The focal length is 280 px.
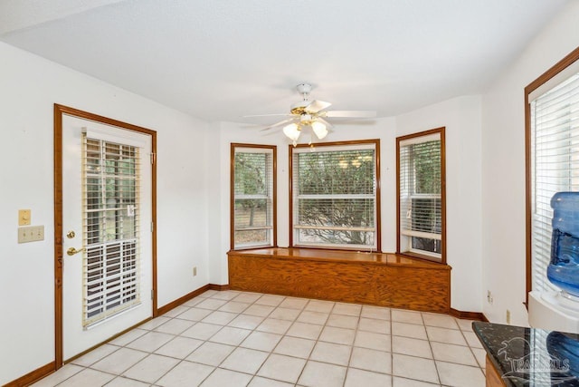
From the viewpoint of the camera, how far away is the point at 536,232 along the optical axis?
77.4 inches

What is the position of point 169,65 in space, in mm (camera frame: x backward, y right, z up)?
(-2289, -971, 1033)

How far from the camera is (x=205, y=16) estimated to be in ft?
5.41

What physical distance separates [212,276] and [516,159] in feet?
12.3

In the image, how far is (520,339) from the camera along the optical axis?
1.06 meters

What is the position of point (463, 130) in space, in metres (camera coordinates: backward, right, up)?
(-3.06, 1.89, 0.69)

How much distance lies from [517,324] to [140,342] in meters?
3.26

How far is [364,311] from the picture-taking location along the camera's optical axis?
3301 millimetres

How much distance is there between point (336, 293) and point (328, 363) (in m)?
1.34

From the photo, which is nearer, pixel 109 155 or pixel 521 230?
pixel 521 230

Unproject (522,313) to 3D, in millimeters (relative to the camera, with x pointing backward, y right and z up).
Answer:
(-2164, 1784, -915)

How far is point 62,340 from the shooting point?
2277 mm

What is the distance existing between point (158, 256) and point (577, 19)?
3.86 m

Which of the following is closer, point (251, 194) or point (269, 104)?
point (269, 104)

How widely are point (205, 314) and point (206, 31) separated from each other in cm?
286

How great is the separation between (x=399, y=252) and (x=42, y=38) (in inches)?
159

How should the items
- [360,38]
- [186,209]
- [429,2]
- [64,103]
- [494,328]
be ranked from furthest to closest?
[186,209] > [64,103] > [360,38] > [429,2] > [494,328]

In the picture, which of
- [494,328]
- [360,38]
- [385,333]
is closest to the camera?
[494,328]

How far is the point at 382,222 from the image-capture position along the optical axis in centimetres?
385

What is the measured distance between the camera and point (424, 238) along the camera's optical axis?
353 centimetres

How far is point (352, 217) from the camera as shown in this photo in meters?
4.07

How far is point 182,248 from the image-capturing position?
360 centimetres

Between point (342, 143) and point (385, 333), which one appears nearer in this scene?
point (385, 333)
